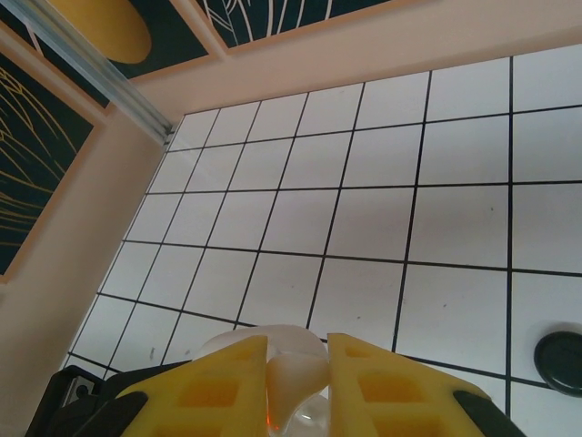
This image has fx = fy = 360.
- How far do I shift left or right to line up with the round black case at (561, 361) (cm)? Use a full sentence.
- The off-center distance of the round black case at (561, 361) from the gripper centerline is 21.3 cm to the right.
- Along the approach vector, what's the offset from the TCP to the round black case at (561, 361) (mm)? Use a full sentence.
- The round black case at (561, 361) lies ahead of the gripper tips, along the gripper axis, by 137 mm.
